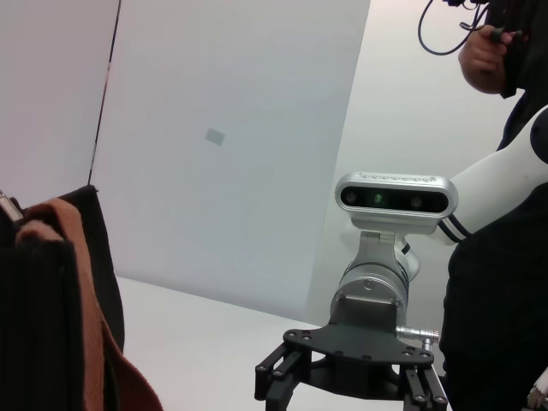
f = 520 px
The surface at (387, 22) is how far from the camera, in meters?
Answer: 1.888 meters
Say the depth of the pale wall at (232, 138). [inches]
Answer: 35.4 inches
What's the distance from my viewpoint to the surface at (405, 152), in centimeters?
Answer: 192.2 centimeters
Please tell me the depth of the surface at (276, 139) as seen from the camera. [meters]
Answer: 0.892 meters
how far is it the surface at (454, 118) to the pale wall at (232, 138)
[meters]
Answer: 1.251 meters
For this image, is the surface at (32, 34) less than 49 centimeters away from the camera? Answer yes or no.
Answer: no
